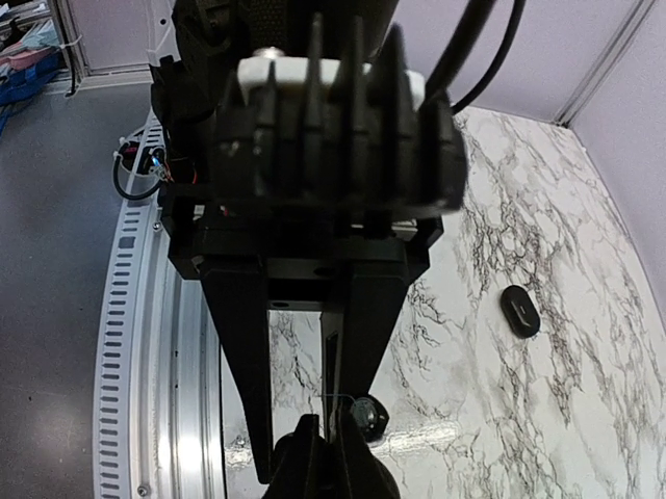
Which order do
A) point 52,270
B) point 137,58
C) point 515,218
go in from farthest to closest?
1. point 137,58
2. point 515,218
3. point 52,270

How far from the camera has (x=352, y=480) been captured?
0.061 m

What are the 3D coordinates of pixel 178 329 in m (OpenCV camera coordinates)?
(-0.141, 0.080, 0.323)

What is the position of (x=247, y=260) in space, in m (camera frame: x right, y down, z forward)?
(-0.024, 0.004, 0.109)

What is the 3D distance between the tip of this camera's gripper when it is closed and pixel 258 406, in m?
0.025

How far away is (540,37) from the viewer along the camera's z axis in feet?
1.705

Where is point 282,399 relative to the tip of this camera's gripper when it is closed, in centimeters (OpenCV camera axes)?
(-3.9, 8.8, 21.3)

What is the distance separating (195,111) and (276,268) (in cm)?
28.0

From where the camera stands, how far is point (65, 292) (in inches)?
12.46

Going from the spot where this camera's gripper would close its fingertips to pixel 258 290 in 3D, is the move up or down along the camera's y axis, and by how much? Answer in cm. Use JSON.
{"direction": "up", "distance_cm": 3.9}

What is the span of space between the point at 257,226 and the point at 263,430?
66 mm

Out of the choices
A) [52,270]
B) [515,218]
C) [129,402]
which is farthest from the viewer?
[515,218]

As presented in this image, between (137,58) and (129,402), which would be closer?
(129,402)

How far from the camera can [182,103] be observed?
31.6 centimetres

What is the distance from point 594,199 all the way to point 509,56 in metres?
0.317

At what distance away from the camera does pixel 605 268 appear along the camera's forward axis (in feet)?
1.499

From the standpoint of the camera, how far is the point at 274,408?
11.87 inches

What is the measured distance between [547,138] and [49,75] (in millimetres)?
958

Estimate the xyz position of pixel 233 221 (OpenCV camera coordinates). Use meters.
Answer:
(-0.029, -0.008, 0.113)

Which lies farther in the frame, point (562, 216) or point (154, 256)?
point (562, 216)

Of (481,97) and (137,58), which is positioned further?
(481,97)

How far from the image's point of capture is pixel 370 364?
11.1cm

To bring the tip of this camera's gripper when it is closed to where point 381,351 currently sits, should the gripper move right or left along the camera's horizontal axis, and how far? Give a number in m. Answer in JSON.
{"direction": "right", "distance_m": 0.017}

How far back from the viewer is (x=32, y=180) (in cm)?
37.4

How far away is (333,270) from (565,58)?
0.772 metres

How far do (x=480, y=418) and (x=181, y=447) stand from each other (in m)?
0.295

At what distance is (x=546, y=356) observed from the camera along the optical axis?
36.8 cm
